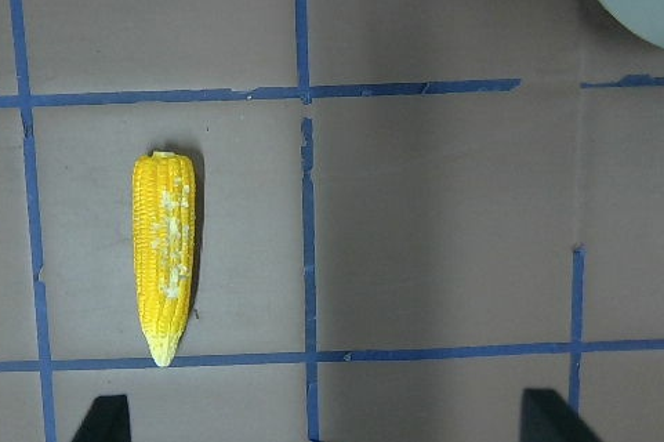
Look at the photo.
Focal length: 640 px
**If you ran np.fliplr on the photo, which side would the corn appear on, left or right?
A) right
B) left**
A

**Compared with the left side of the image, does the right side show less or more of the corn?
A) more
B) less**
B

